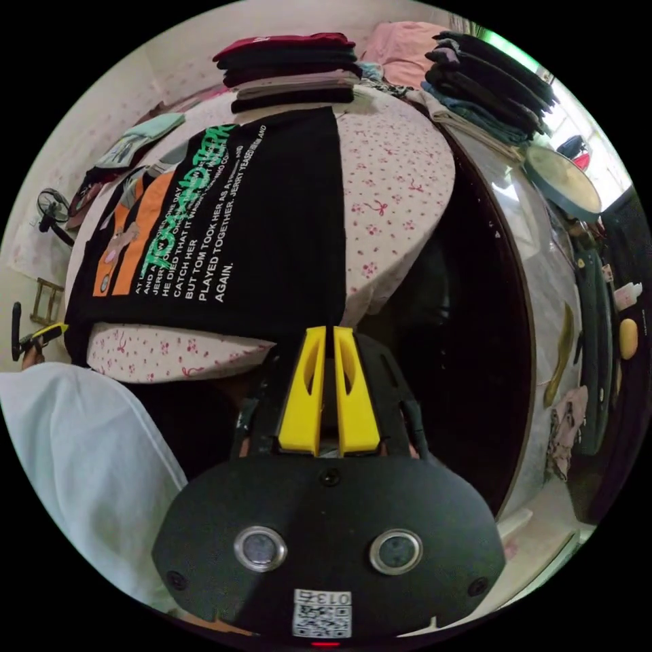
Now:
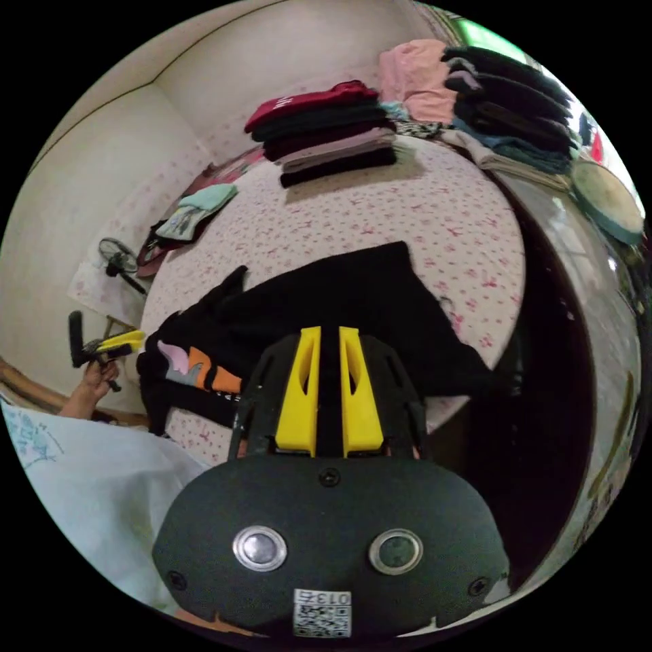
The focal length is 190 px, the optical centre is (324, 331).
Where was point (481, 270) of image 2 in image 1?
[412, 180]
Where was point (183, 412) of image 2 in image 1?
[104, 331]
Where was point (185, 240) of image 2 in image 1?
[122, 168]
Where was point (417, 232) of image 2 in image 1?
[355, 147]
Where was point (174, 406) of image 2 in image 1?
[95, 329]
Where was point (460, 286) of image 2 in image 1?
[390, 187]
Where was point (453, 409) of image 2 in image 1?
[381, 278]
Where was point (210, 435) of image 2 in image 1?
[128, 344]
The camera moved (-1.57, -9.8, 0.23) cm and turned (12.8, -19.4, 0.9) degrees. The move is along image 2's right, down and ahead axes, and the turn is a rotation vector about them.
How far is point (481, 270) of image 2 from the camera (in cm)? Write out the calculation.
Match in image 1: (412, 180)
Lens distortion: too large to triangulate
Depth by eye ≈ 20.5 cm
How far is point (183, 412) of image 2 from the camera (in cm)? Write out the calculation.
Match in image 1: (104, 331)
Lens distortion: too large to triangulate
Depth by eye ≈ 29.1 cm
